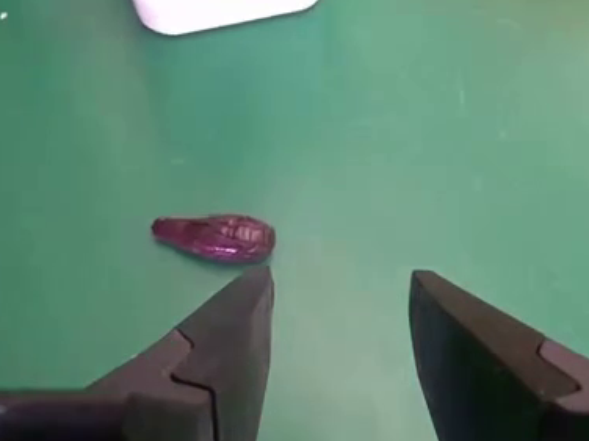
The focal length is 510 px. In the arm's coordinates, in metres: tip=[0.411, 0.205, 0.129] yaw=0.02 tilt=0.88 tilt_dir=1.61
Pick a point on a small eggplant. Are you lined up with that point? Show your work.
Small eggplant: at (231, 238)
Where the gripper would land if lowered straight down: (328, 387)
Offset right in the image: about -0.046 m
Offset up in the image: about 0.064 m
Image right, in the arm's axes = (cos(yaw), sin(yaw)) = (cos(0.02), sin(0.02)) = (1.000, 0.020)
Image up, in the arm's axes = (-sin(yaw), cos(yaw)) = (-0.020, 1.000)
Move = offset right * image right + offset up * image up = -0.046 * (1.000, 0.020) + 0.064 * (-0.020, 1.000) = (-0.047, 0.063) m
New position = tip + move = (0.411, 0.205) + (-0.047, 0.063) = (0.364, 0.268) m
Length of the move = sqrt((-0.047)^2 + 0.063^2) = 0.079 m
Lined up (within 0.02 m)? 0.079 >= 0.02, so no
